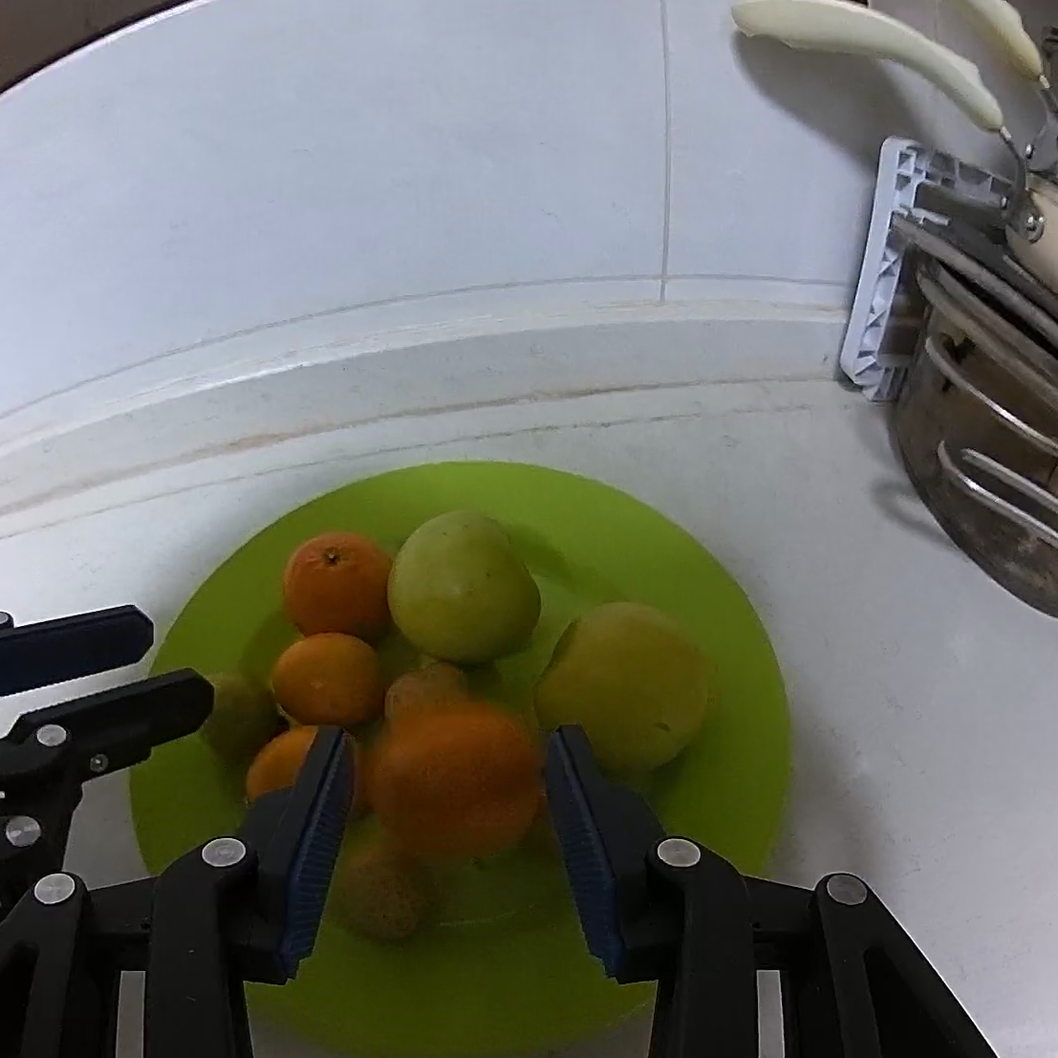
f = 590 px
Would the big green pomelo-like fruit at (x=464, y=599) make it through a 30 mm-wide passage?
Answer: no
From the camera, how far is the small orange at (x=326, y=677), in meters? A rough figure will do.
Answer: 0.18 m
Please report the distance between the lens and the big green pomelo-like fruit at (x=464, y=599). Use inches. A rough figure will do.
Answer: 7 in
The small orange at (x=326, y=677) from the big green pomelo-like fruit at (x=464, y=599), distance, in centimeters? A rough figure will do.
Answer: 5 cm
